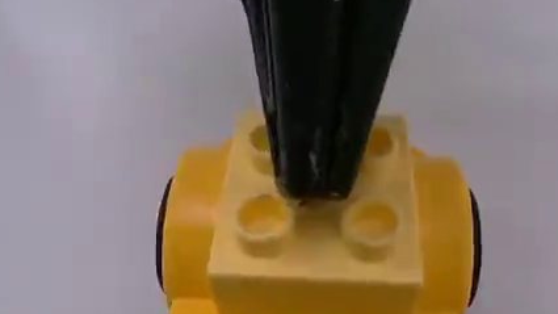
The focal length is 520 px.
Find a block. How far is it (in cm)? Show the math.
Location: (331, 267)
Edges: (215, 222), (417, 228)
Span in pixels = √((417 - 215)² + (228 - 222)²) = 202 px
Real span ≈ 3.1 cm
Distance from the camera = focal length · real span / span in pixels = 520 · 3.1 / 202 = 8.0 cm
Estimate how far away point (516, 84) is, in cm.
16.3
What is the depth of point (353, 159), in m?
0.074
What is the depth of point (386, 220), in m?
0.079
